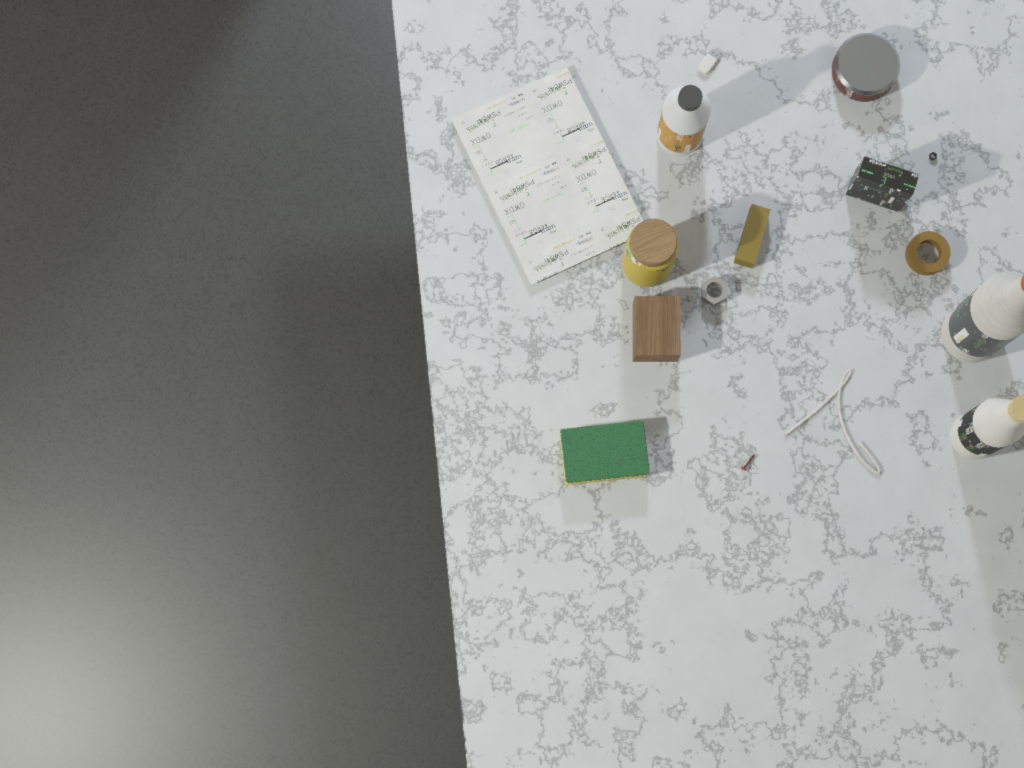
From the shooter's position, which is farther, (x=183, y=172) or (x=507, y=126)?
(x=183, y=172)

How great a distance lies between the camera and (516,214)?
2.330 metres

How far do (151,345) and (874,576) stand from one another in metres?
1.336

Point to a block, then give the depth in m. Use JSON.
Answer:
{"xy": [656, 328], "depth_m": 2.265}

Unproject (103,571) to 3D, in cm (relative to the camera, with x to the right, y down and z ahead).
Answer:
(-66.9, 30.7, 295.4)

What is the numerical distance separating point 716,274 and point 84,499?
121.1cm

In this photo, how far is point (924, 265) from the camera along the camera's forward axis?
230.9 cm

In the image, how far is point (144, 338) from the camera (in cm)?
302.0

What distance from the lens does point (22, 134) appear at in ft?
10.108

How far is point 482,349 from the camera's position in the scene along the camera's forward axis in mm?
2310

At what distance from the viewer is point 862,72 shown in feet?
7.664

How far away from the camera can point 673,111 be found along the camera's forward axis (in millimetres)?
2237

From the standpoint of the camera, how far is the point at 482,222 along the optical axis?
2338 millimetres

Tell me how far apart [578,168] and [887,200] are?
15.67 inches

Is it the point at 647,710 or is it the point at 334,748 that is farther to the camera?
the point at 334,748

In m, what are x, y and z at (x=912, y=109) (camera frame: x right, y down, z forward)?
(0.525, -0.360, 2.364)

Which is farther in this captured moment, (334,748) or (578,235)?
(334,748)

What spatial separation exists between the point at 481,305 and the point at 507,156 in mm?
199
